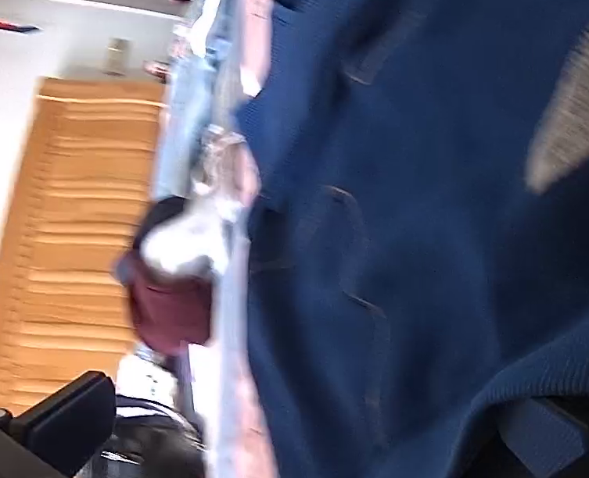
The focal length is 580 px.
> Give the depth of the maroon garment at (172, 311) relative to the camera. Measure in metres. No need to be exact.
About 0.74 m.
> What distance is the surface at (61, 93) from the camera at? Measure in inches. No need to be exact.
About 83 in.
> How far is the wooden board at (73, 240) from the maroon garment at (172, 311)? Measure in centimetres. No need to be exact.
About 122 cm.
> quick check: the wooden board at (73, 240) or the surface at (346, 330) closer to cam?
The surface at (346, 330).
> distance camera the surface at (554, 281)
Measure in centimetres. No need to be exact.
About 15 cm.
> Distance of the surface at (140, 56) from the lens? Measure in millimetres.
About 2578 mm.
